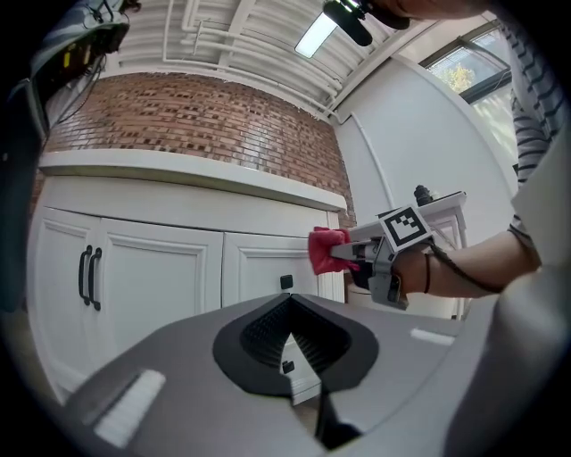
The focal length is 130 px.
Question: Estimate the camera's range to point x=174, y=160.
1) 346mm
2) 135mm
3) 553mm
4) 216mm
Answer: 4) 216mm

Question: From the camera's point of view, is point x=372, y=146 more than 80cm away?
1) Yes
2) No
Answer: 1) Yes

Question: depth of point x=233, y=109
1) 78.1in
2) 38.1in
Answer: 2) 38.1in

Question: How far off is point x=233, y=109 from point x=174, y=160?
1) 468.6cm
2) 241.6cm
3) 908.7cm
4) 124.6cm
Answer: 4) 124.6cm

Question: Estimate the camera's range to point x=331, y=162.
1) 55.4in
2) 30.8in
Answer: 1) 55.4in

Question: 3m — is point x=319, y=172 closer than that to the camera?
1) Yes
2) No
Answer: 1) Yes

